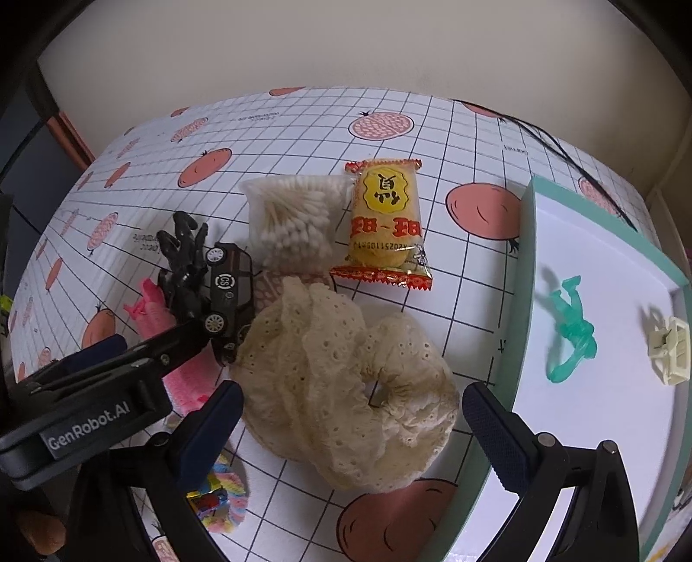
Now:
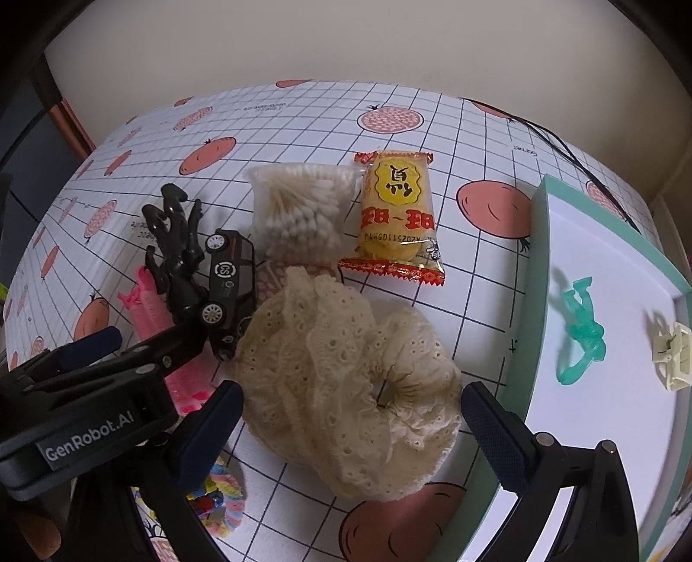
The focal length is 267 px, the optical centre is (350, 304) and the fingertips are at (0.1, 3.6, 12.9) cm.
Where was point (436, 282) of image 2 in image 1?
[423, 287]
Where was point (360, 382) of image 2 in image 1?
[353, 381]
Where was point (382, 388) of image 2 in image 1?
[374, 388]
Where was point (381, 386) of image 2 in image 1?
[373, 386]
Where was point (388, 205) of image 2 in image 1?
[376, 214]
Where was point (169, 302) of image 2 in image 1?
[174, 313]
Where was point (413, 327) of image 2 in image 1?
[402, 329]
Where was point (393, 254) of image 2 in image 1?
[382, 262]
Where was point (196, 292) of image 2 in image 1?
[199, 300]
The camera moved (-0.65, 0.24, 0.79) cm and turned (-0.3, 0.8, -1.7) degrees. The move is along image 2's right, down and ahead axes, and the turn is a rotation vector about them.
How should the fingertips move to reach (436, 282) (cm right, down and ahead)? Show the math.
Match in image 1: (423, 287)
Lens distortion: small
Without the rotation = (423, 287) rotated by (0.3, -0.8, 1.7) degrees = (420, 288)
Shift in x = 420 − 436 = -16 px
Pixels from centre = 420 − 350 = 70 px
Depth = (focal length × move right − pixels from centre × move ahead) / shift = (267 × (-0.65) − 70 × 0.79) / (-16) = (-173.55 − 55.3) / (-16) = -228.85 / (-16) = 14.3 cm
Right of the camera ≈ 4.8 cm
Down from the camera ≈ -1.2 cm
Offset = (right, down, depth) − fingertips = (4.8, -1.2, 14.3) − (0.1, 3.6, 12.9) = (4.7, -4.8, 1.4) cm
Between the fingers? no
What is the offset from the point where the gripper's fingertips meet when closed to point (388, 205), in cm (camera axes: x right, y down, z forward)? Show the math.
Match in image 1: (376, 214)
Lens distortion: small
Without the rotation = (376, 214) rotated by (0.3, -0.8, 1.7) degrees = (375, 213)
Shift in x = 375 − 388 = -13 px
Pixels from centre = 375 − 350 = 25 px
Depth = (focal length × move right − pixels from centre × move ahead) / shift = (267 × (-0.65) − 25 × 0.79) / (-13) = (-173.55 − 19.75) / (-13) = -193.3 / (-13) = 14.9 cm
Right of the camera ≈ 2.2 cm
Down from the camera ≈ -5.9 cm
Offset = (right, down, depth) − fingertips = (2.2, -5.9, 14.9) − (0.1, 3.6, 12.9) = (2.1, -9.5, 2.0) cm
Between the fingers? no
